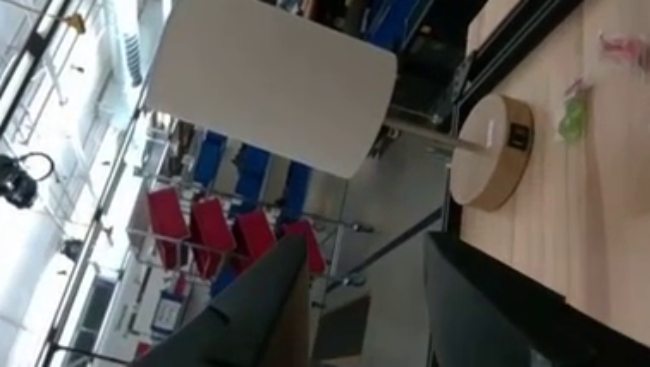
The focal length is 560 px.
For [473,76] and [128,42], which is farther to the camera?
[128,42]

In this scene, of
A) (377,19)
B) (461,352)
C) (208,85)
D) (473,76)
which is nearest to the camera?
(461,352)

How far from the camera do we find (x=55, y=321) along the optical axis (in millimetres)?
4570

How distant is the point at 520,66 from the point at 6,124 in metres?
2.804

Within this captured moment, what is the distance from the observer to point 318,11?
11.193 feet

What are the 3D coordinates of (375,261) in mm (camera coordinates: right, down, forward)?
(349, 534, 3916)

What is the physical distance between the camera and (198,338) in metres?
0.066

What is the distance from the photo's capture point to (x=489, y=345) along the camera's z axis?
3.01 inches

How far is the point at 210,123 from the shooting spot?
2.025ft

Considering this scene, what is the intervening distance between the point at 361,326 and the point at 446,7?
86.07 inches

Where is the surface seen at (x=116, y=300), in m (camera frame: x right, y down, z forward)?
(-1.770, 0.987, 4.689)

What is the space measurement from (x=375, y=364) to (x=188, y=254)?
149.5cm

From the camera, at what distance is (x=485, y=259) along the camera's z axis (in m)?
0.092

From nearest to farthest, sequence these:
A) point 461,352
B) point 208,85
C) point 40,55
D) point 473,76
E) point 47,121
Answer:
point 461,352, point 208,85, point 473,76, point 40,55, point 47,121

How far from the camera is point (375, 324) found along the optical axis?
3605 millimetres

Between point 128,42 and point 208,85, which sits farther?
point 128,42

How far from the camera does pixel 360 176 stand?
4.980m

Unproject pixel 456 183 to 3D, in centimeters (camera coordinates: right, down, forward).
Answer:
(16.4, -0.1, 70.2)

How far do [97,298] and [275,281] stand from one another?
5.086 meters

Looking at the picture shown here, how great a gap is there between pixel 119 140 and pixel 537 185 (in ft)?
15.940

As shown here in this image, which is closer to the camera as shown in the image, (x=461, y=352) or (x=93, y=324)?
(x=461, y=352)

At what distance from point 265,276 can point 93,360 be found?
16.526 ft

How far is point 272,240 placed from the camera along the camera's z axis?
12.861 feet
